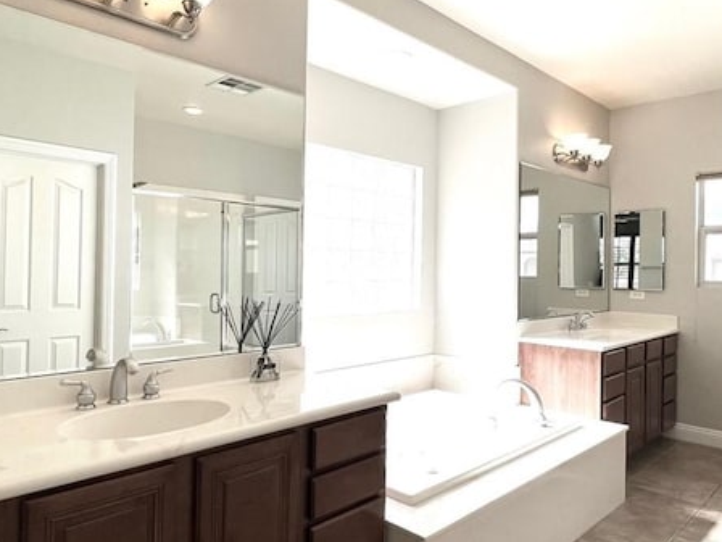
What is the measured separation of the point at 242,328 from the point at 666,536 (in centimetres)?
232

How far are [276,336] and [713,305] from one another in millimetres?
3497

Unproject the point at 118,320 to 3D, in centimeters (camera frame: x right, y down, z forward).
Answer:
(-80, 16, 183)

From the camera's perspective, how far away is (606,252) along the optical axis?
4.47 meters

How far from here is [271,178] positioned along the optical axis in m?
2.27

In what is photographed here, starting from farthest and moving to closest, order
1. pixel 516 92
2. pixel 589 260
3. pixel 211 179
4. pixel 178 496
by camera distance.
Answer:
1. pixel 589 260
2. pixel 516 92
3. pixel 211 179
4. pixel 178 496

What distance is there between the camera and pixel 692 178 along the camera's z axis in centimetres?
411

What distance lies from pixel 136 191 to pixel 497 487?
5.81 feet

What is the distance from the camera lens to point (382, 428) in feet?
6.17

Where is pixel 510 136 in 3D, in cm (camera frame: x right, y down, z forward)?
(101, -91, 363)

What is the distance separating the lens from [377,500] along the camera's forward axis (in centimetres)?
187

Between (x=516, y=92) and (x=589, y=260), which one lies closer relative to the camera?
(x=516, y=92)

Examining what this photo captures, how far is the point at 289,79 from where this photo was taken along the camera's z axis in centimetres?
226

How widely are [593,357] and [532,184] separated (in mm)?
1210

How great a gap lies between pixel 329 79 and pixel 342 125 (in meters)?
0.28

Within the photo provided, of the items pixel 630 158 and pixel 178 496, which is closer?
pixel 178 496

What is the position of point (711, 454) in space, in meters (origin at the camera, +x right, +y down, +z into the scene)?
(2.55, 1.33, 3.91)

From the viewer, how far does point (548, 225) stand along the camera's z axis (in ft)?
12.6

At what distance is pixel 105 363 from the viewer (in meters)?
1.79

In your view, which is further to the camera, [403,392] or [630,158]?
[630,158]

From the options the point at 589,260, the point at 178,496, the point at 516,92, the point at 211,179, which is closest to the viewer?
the point at 178,496

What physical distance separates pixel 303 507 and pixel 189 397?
20.9 inches

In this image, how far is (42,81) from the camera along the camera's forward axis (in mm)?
1642
